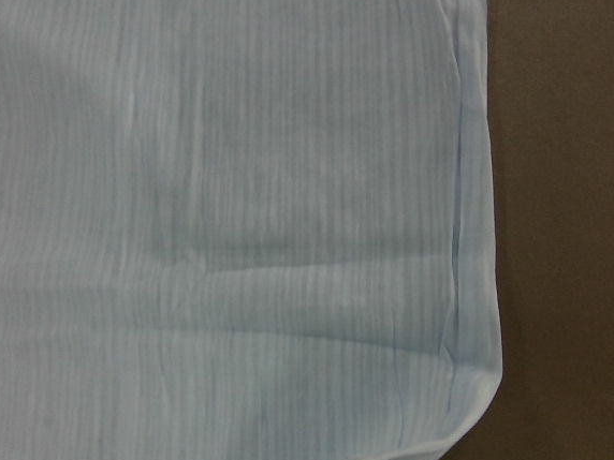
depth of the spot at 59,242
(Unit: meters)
The depth is 0.237 m.

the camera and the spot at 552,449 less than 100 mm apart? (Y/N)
N.

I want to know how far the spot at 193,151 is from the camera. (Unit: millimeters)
About 232 mm.

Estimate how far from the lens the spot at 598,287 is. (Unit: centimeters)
It's roughly 19.8 cm from the lens.

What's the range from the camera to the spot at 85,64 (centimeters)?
Looks like 24.5 cm.

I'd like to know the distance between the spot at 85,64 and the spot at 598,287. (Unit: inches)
It's about 10.0 in.

